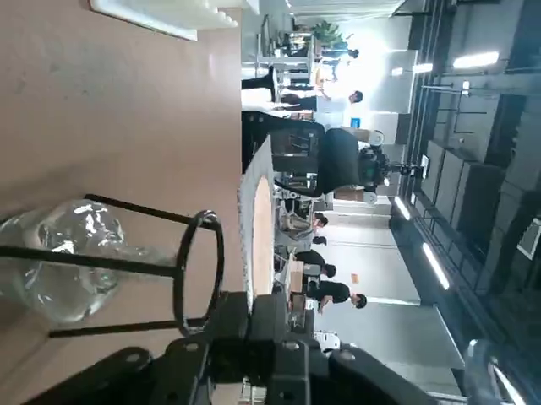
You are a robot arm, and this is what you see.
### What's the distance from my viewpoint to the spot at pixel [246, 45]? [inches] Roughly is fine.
about 140 in

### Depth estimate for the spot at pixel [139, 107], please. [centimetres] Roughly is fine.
about 35 cm

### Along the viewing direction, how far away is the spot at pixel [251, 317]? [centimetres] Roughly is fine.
about 12 cm

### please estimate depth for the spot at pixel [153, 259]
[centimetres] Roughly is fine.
about 19 cm

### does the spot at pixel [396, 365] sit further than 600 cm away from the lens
no

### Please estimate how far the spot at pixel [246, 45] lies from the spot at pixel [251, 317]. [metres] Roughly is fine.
about 3.89 m

